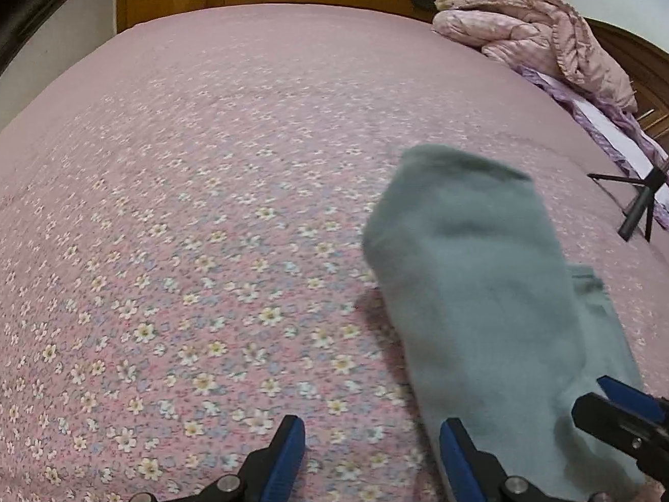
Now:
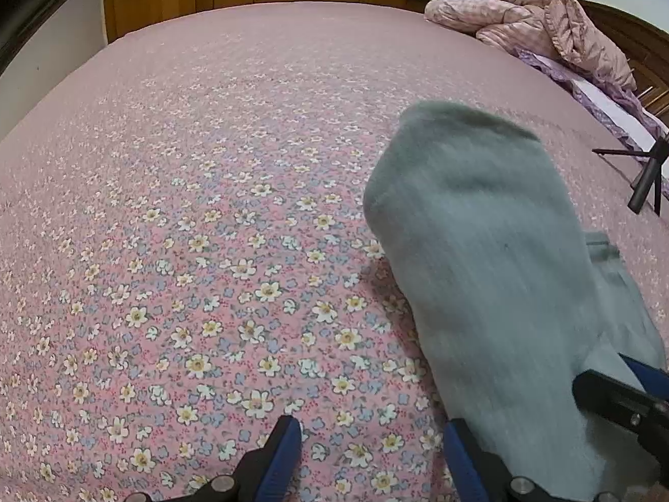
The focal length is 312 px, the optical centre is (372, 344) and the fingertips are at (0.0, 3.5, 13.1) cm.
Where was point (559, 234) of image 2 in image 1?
[543, 274]
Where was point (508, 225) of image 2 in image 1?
[494, 268]
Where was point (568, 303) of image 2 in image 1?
[548, 338]
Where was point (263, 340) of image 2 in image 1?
[265, 362]
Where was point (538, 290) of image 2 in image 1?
[519, 328]
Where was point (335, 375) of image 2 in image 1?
[330, 397]
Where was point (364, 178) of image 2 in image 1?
[363, 206]
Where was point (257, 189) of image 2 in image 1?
[262, 212]
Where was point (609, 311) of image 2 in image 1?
[590, 341]
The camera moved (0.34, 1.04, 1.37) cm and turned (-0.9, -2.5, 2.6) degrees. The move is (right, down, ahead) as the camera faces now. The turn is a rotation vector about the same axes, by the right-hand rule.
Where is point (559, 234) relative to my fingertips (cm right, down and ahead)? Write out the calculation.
In image 1: (543, 274)
Lens distortion: too large to triangulate
Depth ≈ 11.9 cm
Right of the camera ≈ 8.7 cm
Down from the camera ≈ -5.1 cm
From the fingertips = (right, down, depth) - fingertips = (8.7, -5.1, 11.9) - (0.0, 3.5, 13.1) = (8.7, -8.6, -1.2) cm
If I closed now, would that point be between the fingertips? no
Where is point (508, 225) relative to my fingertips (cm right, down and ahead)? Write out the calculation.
In image 1: (494, 268)
Lens distortion: too large to triangulate
Depth ≈ 11.1 cm
Right of the camera ≈ 5.5 cm
Down from the camera ≈ -4.8 cm
From the fingertips = (right, down, depth) - fingertips = (5.5, -4.8, 11.1) - (0.0, 3.5, 13.1) = (5.5, -8.3, -2.0) cm
If I closed now, would that point be between the fingertips? no
